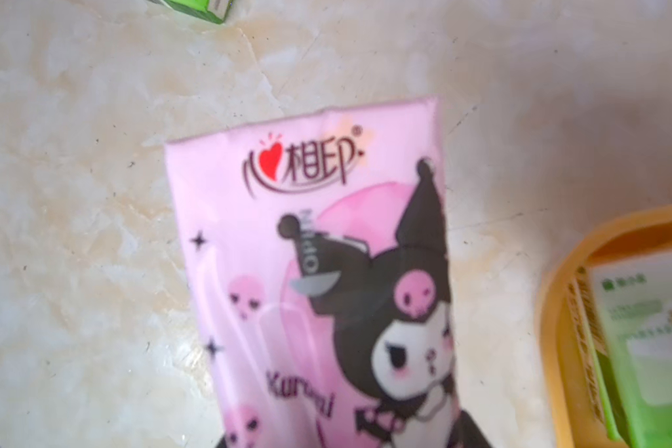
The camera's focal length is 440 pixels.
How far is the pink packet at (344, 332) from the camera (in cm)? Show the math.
Real size ≈ 4.1 cm
Edges: (205, 348), (450, 320)
Size in the image = √((450 − 205)² + (348 − 320)²) = 247 px
Depth = focal length × real size ÷ size in the image = 440 × 4.1 ÷ 247 = 7.3 cm
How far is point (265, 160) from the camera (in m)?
0.072
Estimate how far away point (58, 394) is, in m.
0.281
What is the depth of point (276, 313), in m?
0.072
